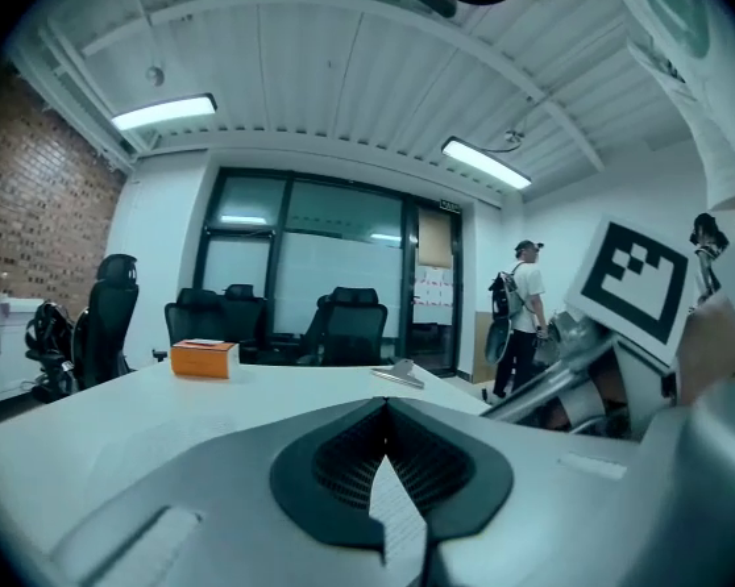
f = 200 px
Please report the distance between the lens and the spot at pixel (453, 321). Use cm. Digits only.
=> 265
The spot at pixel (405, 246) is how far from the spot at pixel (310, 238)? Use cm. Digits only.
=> 120
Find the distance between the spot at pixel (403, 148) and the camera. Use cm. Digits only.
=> 205
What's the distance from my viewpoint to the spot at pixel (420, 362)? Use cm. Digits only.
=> 250
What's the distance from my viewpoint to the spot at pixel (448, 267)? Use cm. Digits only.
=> 269
